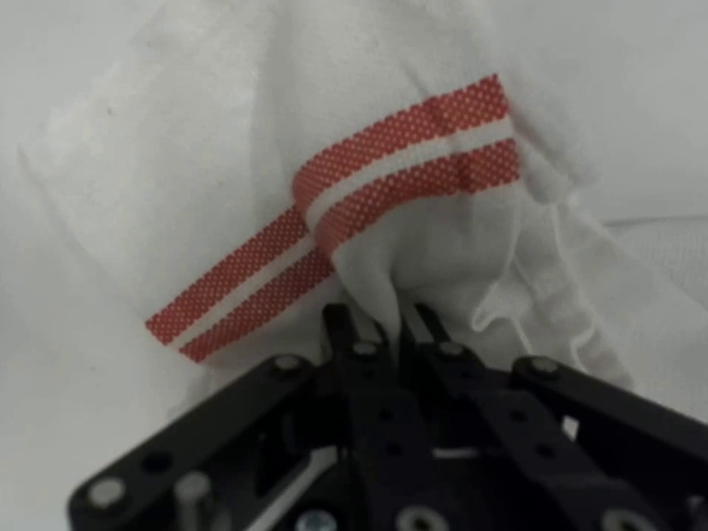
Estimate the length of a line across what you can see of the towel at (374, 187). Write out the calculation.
Actual size ≈ 17.3 cm
Edges: (29, 176), (569, 194)
Size in the image = √((569 − 29)² + (194 − 176)²) = 540 px
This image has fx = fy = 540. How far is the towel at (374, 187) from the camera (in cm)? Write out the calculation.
Depth = focal length × actual size ÷ size in the image = 540 × 17.3 ÷ 540 = 17.3 cm
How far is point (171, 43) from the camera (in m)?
0.168
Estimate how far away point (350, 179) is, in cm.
16.0
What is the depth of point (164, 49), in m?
0.169
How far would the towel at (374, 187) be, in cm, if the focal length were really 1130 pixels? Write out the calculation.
Depth = focal length × actual size ÷ size in the image = 1130 × 17.3 ÷ 540 = 36.2 cm
